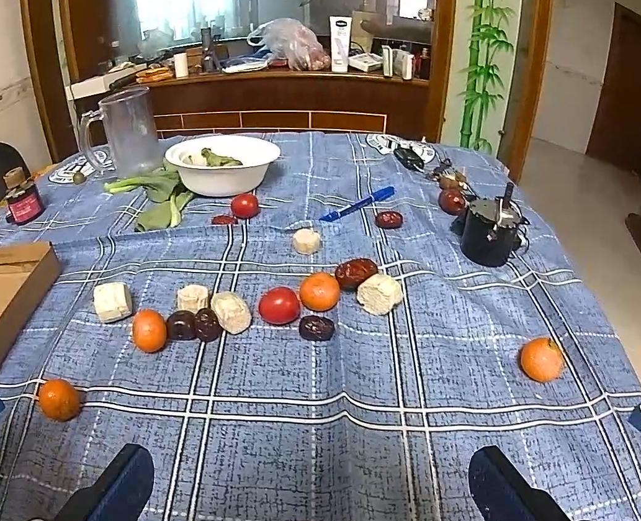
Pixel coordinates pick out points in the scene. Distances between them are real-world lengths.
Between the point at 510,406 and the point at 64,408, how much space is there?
323 millimetres

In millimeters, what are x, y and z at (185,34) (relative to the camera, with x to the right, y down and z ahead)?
(-456, -826, 1122)

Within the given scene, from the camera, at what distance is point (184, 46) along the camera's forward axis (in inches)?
45.26

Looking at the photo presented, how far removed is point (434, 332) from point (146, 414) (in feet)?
0.76

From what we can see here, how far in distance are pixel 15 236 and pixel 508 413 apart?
0.64 metres

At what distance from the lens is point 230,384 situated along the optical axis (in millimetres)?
254

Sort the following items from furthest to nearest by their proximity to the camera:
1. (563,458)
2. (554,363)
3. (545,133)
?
1. (545,133)
2. (554,363)
3. (563,458)

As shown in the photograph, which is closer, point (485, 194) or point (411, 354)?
point (411, 354)

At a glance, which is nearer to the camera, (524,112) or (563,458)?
(563,458)

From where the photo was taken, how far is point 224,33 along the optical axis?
108.7cm

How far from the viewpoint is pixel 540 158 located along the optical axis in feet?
10.18

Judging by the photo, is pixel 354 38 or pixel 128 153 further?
pixel 354 38

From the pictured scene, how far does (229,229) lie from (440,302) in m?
0.23

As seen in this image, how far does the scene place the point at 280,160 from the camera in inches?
22.99

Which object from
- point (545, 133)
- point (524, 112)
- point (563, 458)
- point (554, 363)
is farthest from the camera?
point (545, 133)

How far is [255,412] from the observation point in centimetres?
23.6

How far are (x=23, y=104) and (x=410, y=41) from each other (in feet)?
5.28

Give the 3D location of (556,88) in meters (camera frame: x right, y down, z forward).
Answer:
(2.434, -1.949, 3.178)

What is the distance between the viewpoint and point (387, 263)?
36.4 centimetres

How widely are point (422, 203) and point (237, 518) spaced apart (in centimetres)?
41.6

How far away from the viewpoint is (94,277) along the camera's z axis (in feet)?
1.17

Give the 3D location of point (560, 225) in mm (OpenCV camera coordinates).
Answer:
(1496, -289, 2058)

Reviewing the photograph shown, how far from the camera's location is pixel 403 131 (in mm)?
994
